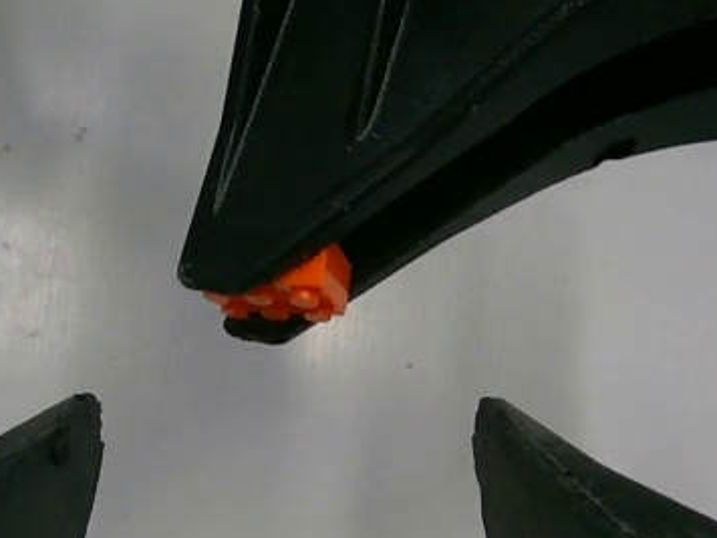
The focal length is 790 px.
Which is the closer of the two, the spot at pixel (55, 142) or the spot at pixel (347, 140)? spot at pixel (347, 140)
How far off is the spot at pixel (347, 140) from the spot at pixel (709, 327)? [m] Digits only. 0.426
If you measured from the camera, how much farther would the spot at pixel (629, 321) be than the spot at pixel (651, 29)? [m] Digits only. 0.354
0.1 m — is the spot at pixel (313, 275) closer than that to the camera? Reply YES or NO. NO
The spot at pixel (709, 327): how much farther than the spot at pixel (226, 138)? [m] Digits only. 0.356
